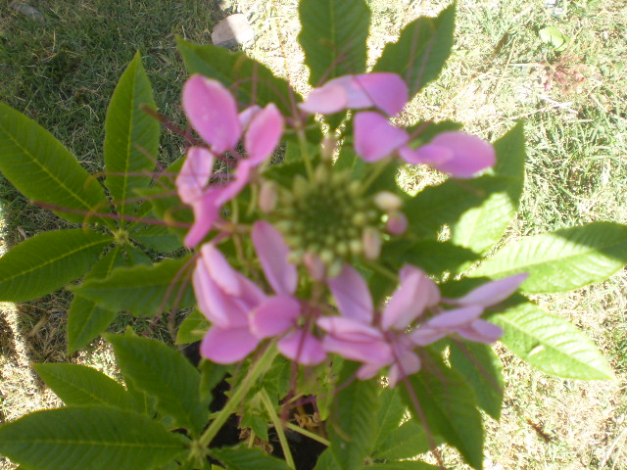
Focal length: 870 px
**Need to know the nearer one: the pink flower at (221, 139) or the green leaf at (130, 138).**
the pink flower

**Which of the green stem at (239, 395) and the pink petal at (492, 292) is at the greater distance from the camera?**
the green stem

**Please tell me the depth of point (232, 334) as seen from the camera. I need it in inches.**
11 inches

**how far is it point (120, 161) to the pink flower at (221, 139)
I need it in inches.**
5 inches

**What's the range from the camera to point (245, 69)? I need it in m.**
0.33 metres

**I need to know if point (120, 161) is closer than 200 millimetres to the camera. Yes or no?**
no

